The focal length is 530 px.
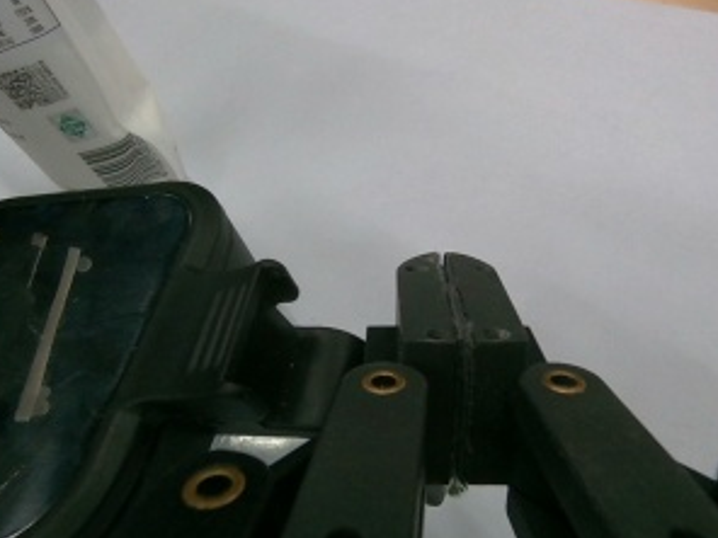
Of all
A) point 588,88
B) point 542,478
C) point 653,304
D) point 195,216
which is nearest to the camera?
point 542,478

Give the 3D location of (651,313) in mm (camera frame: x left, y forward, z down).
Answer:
(-90, 156, 14)

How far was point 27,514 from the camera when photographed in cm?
7.9

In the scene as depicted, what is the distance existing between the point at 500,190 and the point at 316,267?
0.257ft

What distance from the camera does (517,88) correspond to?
242mm

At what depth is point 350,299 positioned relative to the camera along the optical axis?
192 mm

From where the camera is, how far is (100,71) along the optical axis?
20.0cm

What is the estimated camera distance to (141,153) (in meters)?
0.223

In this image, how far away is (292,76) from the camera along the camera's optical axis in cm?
30.2

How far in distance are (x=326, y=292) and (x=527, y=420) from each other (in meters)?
0.134

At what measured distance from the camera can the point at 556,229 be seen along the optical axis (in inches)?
7.31

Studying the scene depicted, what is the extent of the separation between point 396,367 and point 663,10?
0.884 ft

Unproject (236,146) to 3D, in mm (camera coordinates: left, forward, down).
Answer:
(61, 273, -62)

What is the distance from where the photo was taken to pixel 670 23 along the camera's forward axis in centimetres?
24.3

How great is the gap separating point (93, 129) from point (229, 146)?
7.5 centimetres

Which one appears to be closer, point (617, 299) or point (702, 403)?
point (702, 403)

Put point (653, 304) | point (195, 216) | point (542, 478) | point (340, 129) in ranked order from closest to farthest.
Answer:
point (542, 478)
point (195, 216)
point (653, 304)
point (340, 129)

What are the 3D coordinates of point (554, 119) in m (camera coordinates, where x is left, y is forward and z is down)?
(-0.084, 0.222, -0.064)

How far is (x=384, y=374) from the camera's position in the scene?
74 mm

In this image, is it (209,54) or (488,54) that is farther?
(209,54)

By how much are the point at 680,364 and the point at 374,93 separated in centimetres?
19.2

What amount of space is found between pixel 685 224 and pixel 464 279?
118 millimetres

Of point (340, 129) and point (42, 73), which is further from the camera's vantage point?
point (340, 129)
